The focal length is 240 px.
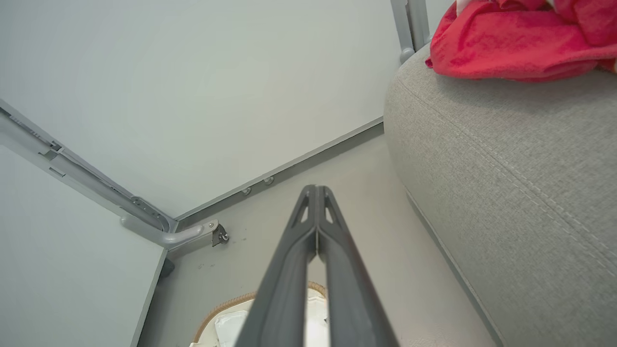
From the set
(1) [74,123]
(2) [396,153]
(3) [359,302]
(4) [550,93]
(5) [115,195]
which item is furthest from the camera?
(5) [115,195]

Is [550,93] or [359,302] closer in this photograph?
[359,302]

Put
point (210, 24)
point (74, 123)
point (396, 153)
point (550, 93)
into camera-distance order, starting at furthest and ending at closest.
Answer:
point (74, 123)
point (210, 24)
point (396, 153)
point (550, 93)

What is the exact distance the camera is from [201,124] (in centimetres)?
66.4

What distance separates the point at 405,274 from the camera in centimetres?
47.7

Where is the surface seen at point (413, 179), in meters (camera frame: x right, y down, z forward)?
(0.161, 0.010, 0.359)

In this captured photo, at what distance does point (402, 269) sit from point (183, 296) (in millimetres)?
648

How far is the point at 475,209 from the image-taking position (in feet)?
0.73

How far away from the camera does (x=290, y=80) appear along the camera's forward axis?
2.036 ft

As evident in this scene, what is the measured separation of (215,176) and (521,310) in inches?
30.51

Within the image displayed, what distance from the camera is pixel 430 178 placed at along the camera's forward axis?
29.1 cm

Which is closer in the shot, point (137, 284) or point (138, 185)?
point (137, 284)

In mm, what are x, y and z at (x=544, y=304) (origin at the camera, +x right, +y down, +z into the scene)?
(179, 100, 167)

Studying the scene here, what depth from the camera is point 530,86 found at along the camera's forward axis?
20.3 cm

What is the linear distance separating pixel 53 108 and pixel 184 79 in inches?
13.90

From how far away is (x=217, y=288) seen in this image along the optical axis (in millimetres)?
679

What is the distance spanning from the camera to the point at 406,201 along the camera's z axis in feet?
1.91

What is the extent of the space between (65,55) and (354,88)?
69.5 cm

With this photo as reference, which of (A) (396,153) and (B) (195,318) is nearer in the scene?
(A) (396,153)

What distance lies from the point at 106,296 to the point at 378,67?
911 mm

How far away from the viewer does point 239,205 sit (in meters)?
0.89

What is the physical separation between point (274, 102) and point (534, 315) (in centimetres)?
62.7

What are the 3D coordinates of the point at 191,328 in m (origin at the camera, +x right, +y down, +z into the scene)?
(-0.314, 0.424, 0.626)
